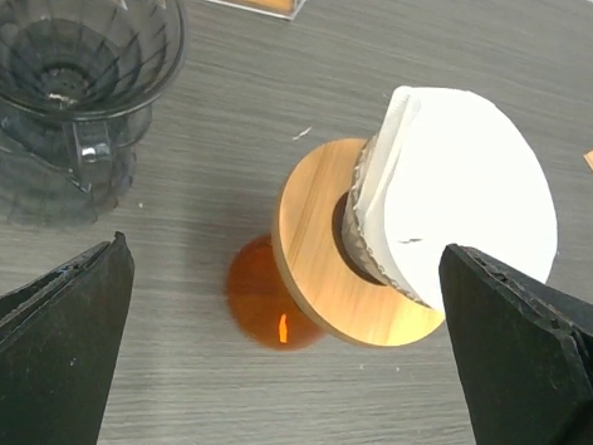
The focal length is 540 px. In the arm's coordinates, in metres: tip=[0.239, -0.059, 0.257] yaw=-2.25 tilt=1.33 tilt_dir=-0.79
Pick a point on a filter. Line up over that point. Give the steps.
Filter: pixel (471, 186)
Spot straight below the gripper: (130, 361)
Offset right in the picture: about 0.103 m
Offset up in the picture: about 0.055 m
Picture right, in the arm's axes = (cos(yaw), sin(yaw)) = (cos(-2.25), sin(-2.25)) = (-0.628, -0.778)
Picture up, in the arm's axes = (-sin(yaw), cos(yaw)) = (0.778, -0.628)
Move = offset right * picture right + offset up * picture up = 0.103 * (-0.628, -0.778) + 0.055 * (0.778, -0.628) = (-0.022, -0.115) m
Target = tip + move = (0.239, -0.059) + (-0.022, -0.115) = (0.217, -0.174) m
Distance to move = sqrt((-0.022)^2 + (-0.115)^2) = 0.117 m
Already lined up (within 0.02 m)? 0.117 >= 0.02, so no
